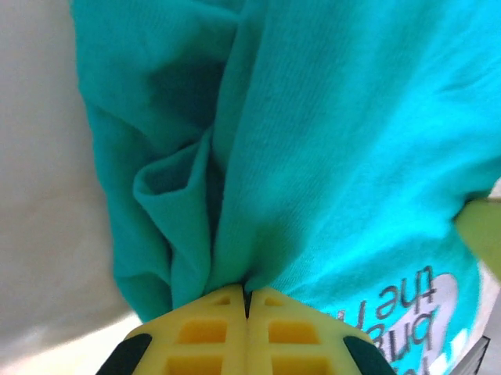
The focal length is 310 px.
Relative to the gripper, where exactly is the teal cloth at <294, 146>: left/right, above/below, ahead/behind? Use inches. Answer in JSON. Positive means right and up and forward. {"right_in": 0.4, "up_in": 1.9, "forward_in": 0.1}
